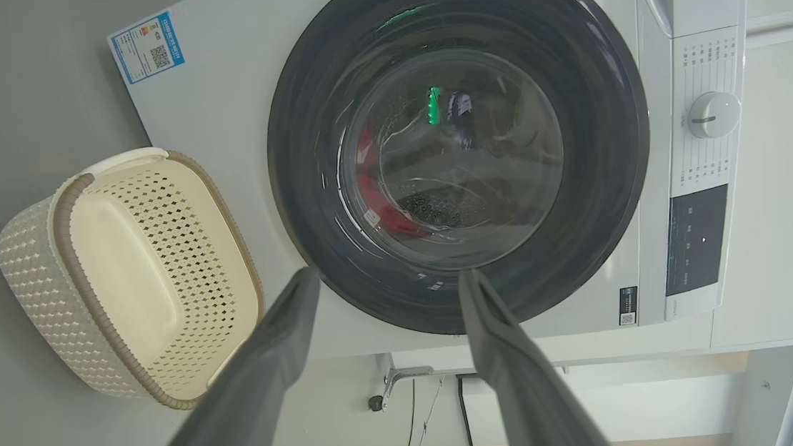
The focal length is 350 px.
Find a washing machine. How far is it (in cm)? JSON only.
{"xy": [440, 121], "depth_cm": 49.4}
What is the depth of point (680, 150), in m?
0.407
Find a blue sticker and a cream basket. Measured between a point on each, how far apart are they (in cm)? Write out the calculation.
Blue sticker: at (148, 49), depth ≈ 44.7 cm
Cream basket: at (126, 261), depth ≈ 49.9 cm
Offset across the image ≈ 29.0 cm
Depth offset = 49.9 - 44.7 = 5.2 cm
Total distance = √(offset across the image² + depth offset²) = √(29.0² + 5.2²) = 29.5 cm
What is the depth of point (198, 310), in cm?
53.4
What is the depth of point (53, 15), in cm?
47.7
